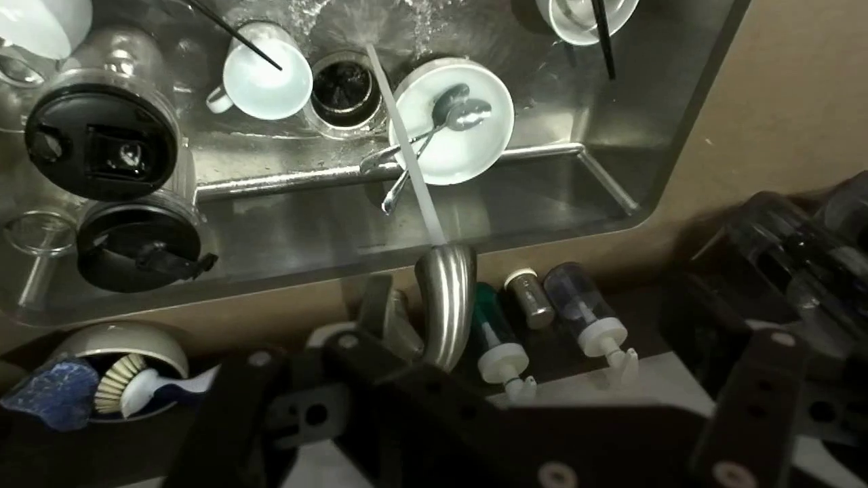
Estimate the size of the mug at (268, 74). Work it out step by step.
Physical span ≈ 10.1 cm
Endpoints: (253, 117), (285, 31)
Span in the image = √((285 - 253)² + (117 - 31)²) = 92 px
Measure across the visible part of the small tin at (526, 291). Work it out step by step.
Physical span ≈ 8.2 cm
Endpoints: (514, 271), (547, 326)
Span in the image = √((547 - 514)² + (326 - 271)²) = 64 px
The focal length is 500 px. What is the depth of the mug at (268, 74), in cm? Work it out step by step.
Distance = focal length · physical span / span in the image = 500 · 10.1 / 92 = 54.9 cm
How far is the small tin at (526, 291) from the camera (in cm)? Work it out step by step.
Distance = focal length · physical span / span in the image = 500 · 8.2 / 64 = 64.1 cm
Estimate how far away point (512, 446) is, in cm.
7.5
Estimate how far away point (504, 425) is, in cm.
8.0
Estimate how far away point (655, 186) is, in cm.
60.3
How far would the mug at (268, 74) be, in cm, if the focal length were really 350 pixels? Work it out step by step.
Distance = focal length · physical span / span in the image = 350 · 10.1 / 92 = 38.4 cm
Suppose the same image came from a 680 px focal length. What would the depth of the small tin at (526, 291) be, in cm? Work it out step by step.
Distance = focal length · physical span / span in the image = 680 · 8.2 / 64 = 87.1 cm
